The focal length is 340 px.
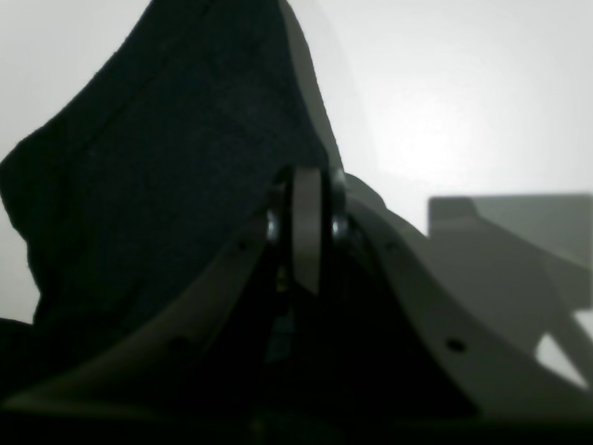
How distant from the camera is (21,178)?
185 mm

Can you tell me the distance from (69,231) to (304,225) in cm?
14.5

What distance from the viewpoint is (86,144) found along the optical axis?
170mm

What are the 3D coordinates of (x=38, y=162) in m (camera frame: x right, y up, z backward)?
(-0.132, 0.031, -0.181)

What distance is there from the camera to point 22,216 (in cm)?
18.6

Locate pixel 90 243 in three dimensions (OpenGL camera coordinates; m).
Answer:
(-0.104, -0.010, -0.177)

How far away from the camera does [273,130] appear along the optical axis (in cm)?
14.0

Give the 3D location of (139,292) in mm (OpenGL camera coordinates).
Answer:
(-78, -35, -174)

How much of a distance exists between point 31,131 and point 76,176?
40mm

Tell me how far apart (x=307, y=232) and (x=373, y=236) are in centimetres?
1.9

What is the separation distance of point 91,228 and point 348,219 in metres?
0.14

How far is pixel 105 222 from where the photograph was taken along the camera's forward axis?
0.567 feet

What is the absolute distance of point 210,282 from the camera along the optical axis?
0.07 meters

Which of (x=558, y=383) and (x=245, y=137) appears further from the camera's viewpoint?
(x=245, y=137)

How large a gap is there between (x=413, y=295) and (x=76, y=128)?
0.584 feet

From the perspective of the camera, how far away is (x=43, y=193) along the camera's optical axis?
0.18 metres

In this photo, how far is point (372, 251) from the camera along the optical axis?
8.2 cm

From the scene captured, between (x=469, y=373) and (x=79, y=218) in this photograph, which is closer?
(x=469, y=373)

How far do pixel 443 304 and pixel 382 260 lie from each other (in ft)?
0.06

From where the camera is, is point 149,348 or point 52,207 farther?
point 52,207

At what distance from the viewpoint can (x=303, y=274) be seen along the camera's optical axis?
0.10 m
